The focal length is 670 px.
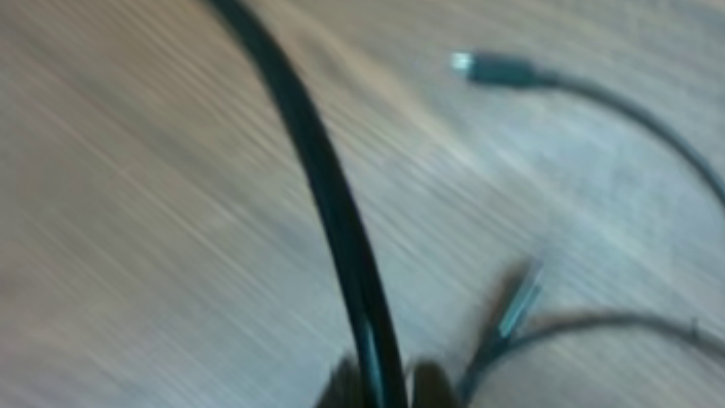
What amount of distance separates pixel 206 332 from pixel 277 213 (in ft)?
0.182

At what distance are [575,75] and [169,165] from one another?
171 mm

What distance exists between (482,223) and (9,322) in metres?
0.204

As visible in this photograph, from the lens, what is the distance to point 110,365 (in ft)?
0.941

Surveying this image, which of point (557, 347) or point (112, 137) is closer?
point (557, 347)

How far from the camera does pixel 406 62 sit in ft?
0.882

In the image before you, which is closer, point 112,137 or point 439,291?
point 439,291

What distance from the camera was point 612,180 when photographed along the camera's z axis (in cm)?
25.1

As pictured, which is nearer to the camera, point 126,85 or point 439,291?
point 439,291

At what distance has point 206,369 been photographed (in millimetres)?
278

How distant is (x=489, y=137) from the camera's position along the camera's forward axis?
261mm

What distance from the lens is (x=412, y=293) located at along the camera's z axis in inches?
10.39

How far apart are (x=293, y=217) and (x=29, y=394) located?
13.3 cm

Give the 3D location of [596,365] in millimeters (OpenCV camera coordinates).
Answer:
(87, 60, 249)

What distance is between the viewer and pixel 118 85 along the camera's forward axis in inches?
11.54

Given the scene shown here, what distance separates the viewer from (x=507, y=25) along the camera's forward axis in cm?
26.2

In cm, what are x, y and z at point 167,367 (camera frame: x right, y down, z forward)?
(-7.8, 6.5, 28.2)

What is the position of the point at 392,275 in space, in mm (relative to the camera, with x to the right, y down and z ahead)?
(12, 27, 266)

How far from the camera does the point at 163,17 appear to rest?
0.954ft

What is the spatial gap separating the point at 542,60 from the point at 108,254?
0.196m
